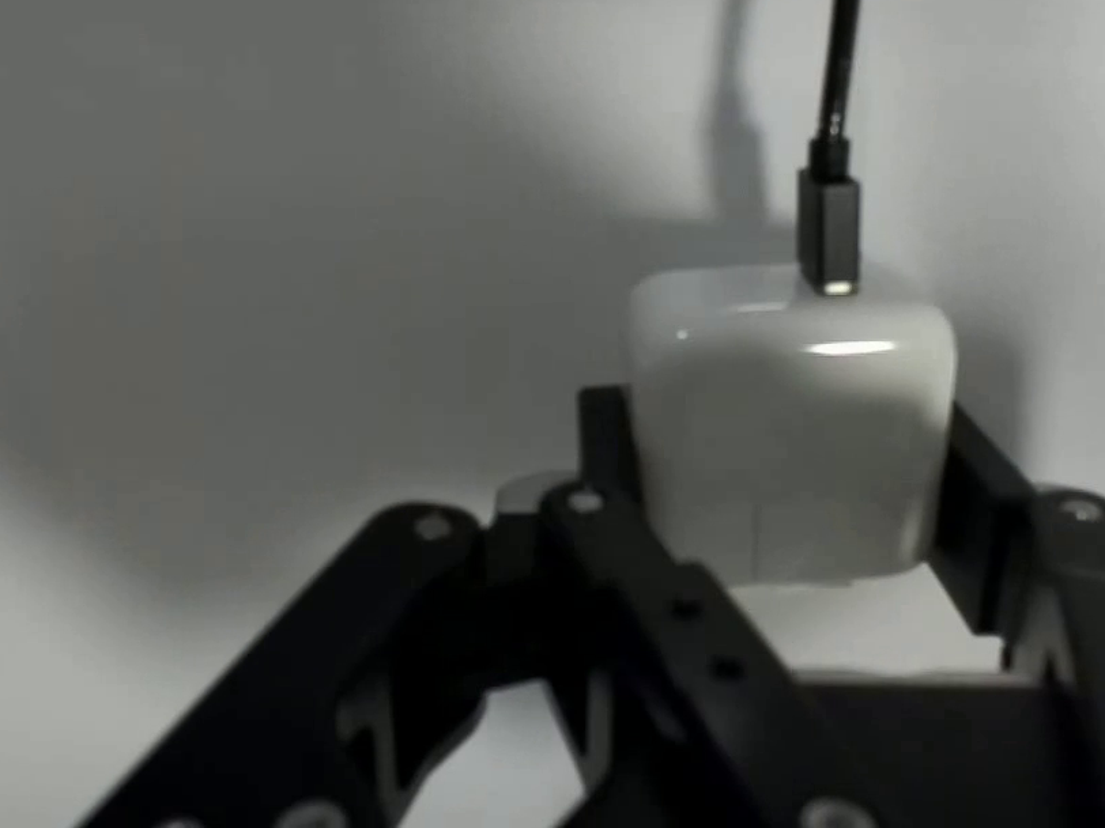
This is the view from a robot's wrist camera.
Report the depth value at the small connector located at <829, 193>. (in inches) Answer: 5.7 in
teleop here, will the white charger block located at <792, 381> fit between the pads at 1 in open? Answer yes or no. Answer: no
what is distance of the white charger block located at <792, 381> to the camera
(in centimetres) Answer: 14.4 cm
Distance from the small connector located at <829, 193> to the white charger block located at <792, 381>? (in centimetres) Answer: 2.8 cm
